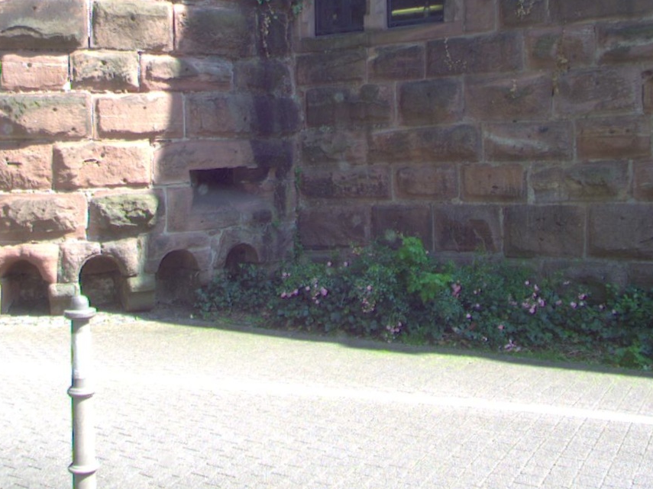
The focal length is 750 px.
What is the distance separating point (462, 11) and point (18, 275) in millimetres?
4903

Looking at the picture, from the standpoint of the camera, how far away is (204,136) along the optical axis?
23.7ft

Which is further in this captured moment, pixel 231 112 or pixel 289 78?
pixel 289 78

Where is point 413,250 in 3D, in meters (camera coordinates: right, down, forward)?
(0.73, 0.04, 6.42)

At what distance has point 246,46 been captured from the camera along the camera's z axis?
741 cm

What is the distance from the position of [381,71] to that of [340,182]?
3.90 feet

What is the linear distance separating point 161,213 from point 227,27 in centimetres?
188

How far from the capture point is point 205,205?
7.46 metres

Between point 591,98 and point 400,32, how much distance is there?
6.33ft

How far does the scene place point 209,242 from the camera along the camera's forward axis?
289 inches

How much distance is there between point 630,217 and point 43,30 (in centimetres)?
537

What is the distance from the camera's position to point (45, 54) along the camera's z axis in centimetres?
654

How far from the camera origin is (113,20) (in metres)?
6.65

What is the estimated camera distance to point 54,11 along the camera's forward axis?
6.50 m

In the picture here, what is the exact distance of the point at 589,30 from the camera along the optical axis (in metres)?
6.64

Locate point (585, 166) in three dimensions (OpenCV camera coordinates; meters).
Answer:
(2.28, -0.67, 6.76)

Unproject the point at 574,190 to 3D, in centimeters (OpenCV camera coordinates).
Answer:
(220, -47, 681)

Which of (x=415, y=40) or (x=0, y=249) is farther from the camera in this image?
(x=415, y=40)

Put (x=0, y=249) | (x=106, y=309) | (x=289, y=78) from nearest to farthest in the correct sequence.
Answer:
1. (x=0, y=249)
2. (x=106, y=309)
3. (x=289, y=78)

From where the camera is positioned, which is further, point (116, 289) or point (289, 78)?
point (289, 78)

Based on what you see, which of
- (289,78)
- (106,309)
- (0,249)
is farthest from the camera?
(289,78)

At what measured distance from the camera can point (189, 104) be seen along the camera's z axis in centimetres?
712

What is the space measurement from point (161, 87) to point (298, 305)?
2.36 meters
